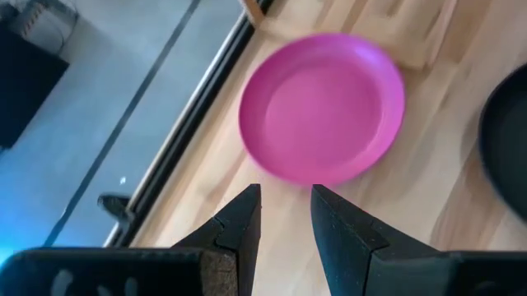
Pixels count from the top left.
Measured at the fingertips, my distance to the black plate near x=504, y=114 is 27 cm.
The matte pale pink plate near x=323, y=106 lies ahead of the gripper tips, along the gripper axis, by 24 cm.
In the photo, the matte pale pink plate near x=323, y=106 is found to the right of the gripper.
